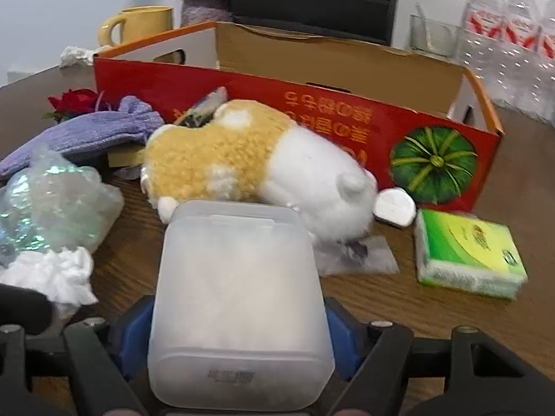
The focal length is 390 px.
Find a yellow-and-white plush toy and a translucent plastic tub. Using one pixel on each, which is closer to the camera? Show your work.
Yellow-and-white plush toy: pixel (251, 153), depth ≈ 22.1 cm
Translucent plastic tub: pixel (239, 337), depth ≈ 10.8 cm
Compare the depths: 10.8 < 22.1
Answer: translucent plastic tub
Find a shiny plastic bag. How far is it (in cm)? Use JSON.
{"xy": [57, 205], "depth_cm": 17.4}
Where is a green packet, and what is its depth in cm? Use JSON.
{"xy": [465, 253], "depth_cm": 19.1}
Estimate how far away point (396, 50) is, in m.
0.405
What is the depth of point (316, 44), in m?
0.441
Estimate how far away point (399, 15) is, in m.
0.577
